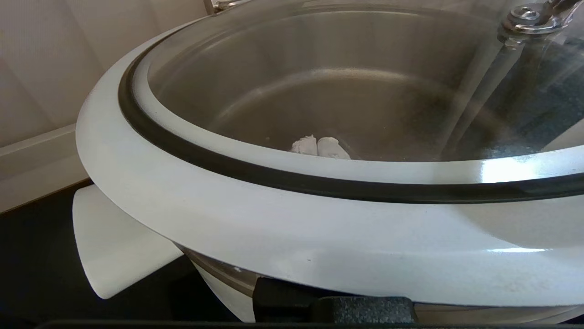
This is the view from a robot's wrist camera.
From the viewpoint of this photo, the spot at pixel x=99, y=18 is 31.2 centimetres away.
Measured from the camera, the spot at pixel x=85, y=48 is 31.8 centimetres away.
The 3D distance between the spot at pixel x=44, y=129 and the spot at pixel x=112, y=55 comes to 11.5 centimetres.
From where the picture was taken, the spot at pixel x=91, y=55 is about 32.4 centimetres away.
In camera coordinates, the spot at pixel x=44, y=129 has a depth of 33.7 centimetres.
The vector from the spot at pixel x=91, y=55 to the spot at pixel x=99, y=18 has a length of 4.0 centimetres.
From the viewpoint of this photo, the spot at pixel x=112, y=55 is 33.5 centimetres away.
